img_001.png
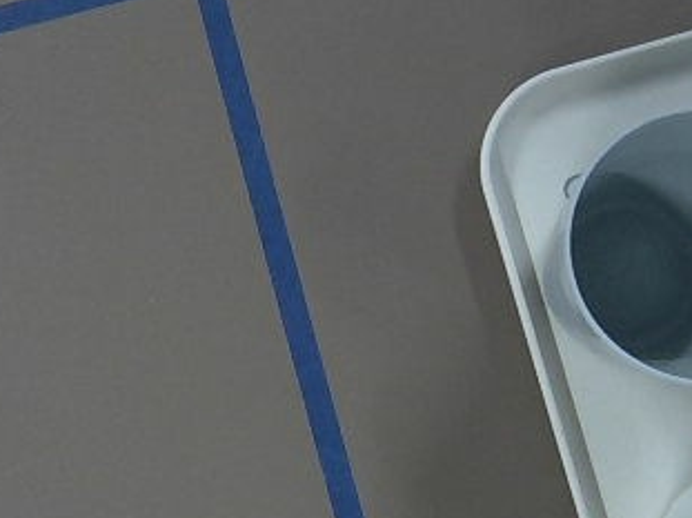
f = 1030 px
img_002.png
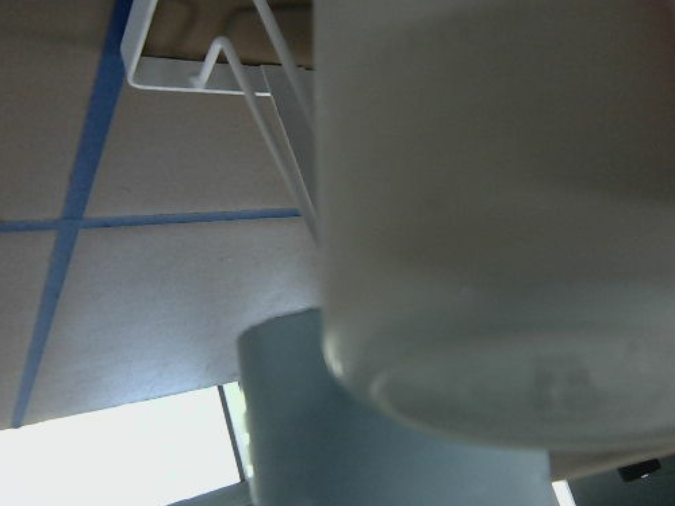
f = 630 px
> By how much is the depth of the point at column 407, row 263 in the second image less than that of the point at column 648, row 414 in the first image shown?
11.7 inches.
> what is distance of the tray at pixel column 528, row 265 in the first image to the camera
Approx. 14.4 inches.
